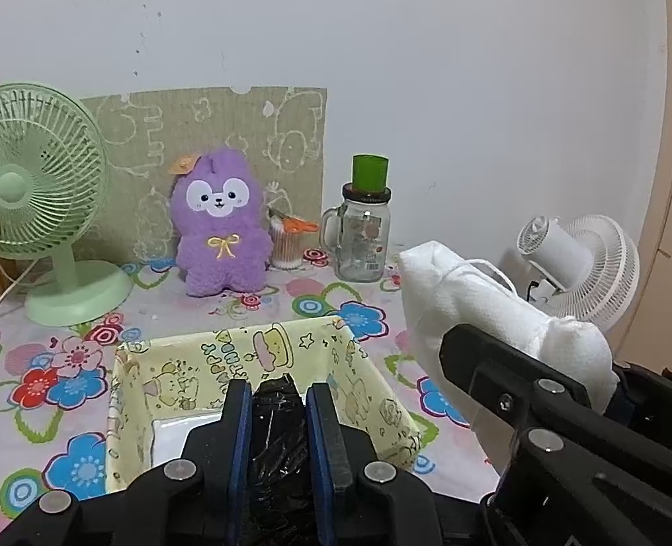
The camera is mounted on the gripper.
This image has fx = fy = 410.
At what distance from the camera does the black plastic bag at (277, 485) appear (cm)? 9.6
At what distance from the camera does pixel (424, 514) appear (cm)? 6.2
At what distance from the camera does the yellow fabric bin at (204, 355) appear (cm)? 32.0
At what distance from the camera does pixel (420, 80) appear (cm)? 66.2
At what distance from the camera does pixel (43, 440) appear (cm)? 28.8
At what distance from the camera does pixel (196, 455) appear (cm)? 7.9
